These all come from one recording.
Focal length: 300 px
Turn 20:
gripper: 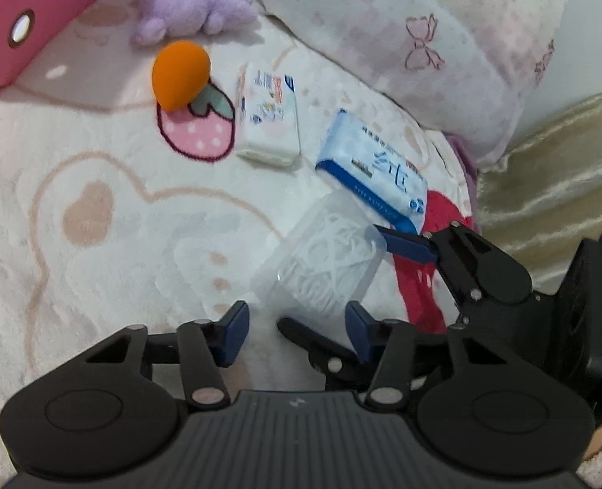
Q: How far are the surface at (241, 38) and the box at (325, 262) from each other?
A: They're about 211 mm apart.
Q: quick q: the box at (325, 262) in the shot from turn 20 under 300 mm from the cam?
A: Yep
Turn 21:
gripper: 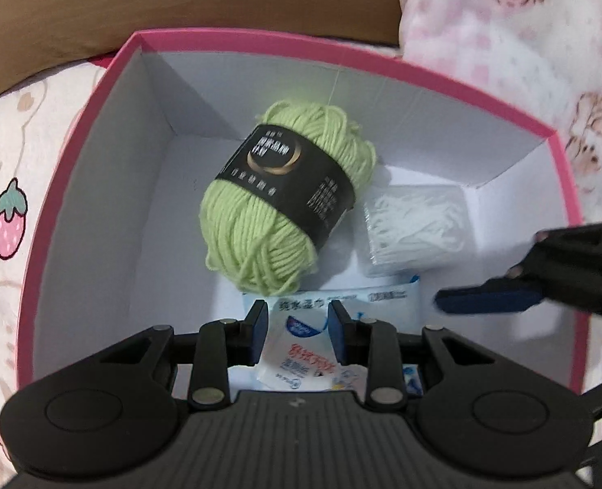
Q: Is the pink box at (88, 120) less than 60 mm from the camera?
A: Nope
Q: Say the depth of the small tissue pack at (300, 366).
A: Estimated at 173 mm.
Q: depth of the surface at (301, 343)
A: 178 mm.
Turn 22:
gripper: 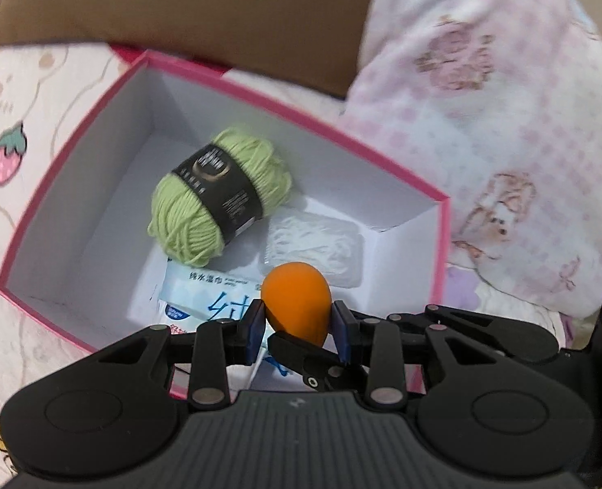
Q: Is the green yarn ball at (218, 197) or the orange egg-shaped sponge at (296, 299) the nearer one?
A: Closer: the orange egg-shaped sponge
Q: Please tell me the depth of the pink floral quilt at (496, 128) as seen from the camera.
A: Approximately 243 mm.
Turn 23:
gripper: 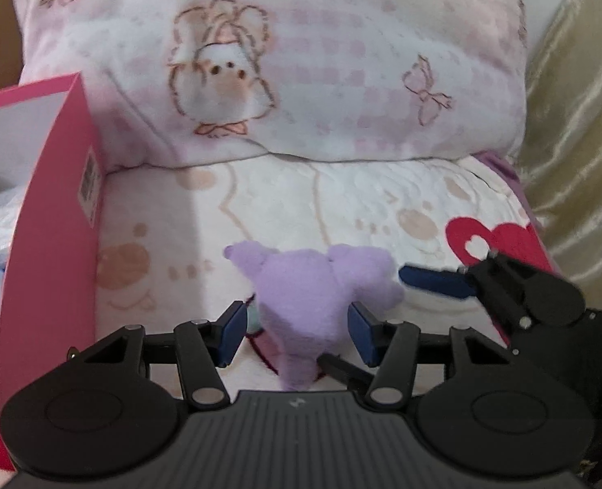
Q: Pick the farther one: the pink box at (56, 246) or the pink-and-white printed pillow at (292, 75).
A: I think the pink-and-white printed pillow.
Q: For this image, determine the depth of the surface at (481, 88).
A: Approximately 287 mm.
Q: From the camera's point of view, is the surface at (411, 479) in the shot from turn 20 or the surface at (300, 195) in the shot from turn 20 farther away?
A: That would be the surface at (300, 195) in the shot from turn 20.
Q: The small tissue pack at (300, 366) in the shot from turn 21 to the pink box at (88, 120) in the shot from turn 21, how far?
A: 178 mm
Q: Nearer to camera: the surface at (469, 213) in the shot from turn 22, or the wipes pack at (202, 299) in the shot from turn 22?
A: That's the wipes pack at (202, 299) in the shot from turn 22.
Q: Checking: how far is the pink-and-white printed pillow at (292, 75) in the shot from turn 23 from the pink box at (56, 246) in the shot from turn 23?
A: Around 221 mm.
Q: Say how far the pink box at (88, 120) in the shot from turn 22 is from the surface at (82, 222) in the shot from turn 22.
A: Around 87 mm.
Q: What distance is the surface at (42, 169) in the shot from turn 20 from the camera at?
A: Roughly 117 mm.
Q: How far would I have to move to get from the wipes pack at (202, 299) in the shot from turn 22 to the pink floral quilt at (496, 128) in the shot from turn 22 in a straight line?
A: Roughly 318 mm in a straight line.
